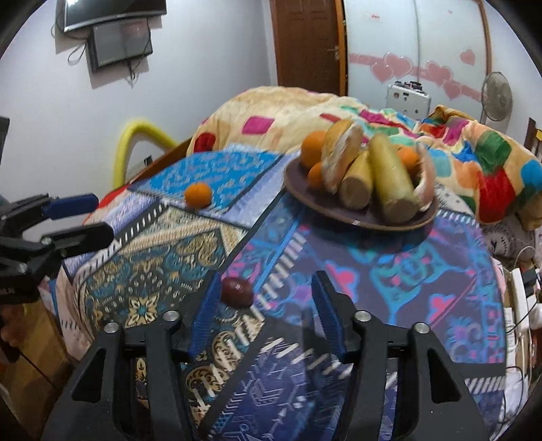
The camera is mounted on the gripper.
* **farther from camera (the brown plate at (359, 222) vs the small dark red fruit at (237, 292)):** The brown plate.
* **farther from camera (the surface at (241, 322) vs the surface at (116, 157)):** The surface at (116, 157).
* **farther from camera (the surface at (200, 377) vs the surface at (134, 219)):** The surface at (134, 219).
* **farther from camera (the surface at (236, 146) vs the surface at (297, 280)):** The surface at (236, 146).
* **dist the small dark red fruit at (237, 292) to the brown plate at (359, 222):** 11.0 centimeters.
* **camera-to-surface at (145, 310) distance:** 13.5 centimeters.
* **the surface at (145, 310) to the surface at (200, 377) straight line:** 7.1 centimeters.
